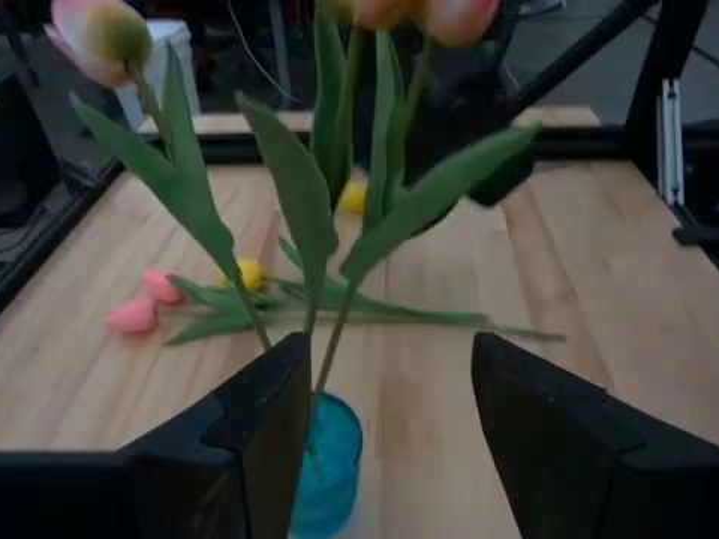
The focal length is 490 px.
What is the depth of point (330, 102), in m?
0.174
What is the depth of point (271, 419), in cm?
6.9
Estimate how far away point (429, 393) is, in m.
0.393
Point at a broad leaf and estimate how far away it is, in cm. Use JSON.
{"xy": [465, 169], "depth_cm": 20.5}
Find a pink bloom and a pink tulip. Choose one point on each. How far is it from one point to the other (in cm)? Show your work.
Pink bloom: pixel (162, 291), depth ~ 46.8 cm
Pink tulip: pixel (132, 319), depth ~ 44.8 cm
Difference in the image plane ~ 3.2 cm
Depth difference = 46.8 - 44.8 = 2.0 cm
Total distance = sqrt(difference in the image plane**2 + depth difference**2) = sqrt(3.2**2 + 2.0**2) = 3.8 cm
